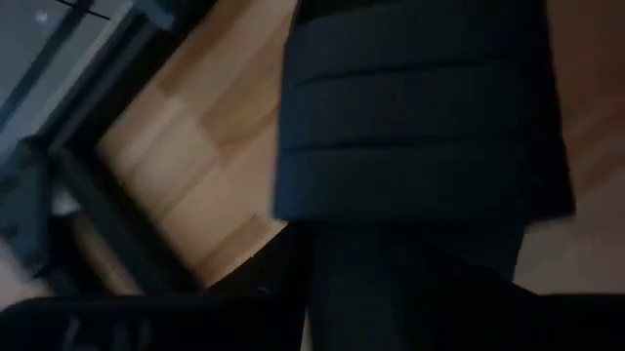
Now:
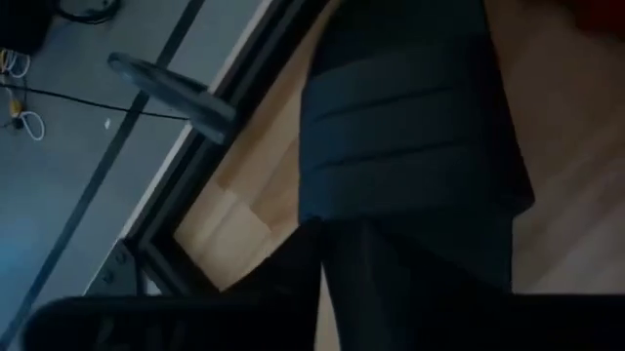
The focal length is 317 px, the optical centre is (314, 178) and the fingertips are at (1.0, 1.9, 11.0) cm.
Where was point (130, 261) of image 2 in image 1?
[32, 169]
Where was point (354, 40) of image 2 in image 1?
out of view
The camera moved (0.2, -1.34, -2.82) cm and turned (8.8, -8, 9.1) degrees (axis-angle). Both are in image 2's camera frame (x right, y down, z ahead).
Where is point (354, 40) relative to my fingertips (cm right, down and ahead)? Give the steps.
In image 1: out of view, so can't triangulate
Estimated depth ≈ 14.6 cm
Right of the camera = (x - centre x) * depth / focal length = (354 - 314) * 14.6 / 317 = 1.8 cm
Down from the camera = (y - centre y) * depth / focal length = (40 - 178) * 14.6 / 317 = -6.4 cm
Offset = (right, down, depth) - fingertips = (1.8, -6.4, 14.6) - (1.0, 1.9, 11.0) = (0.8, -8.3, 3.6) cm
Between the fingers? no
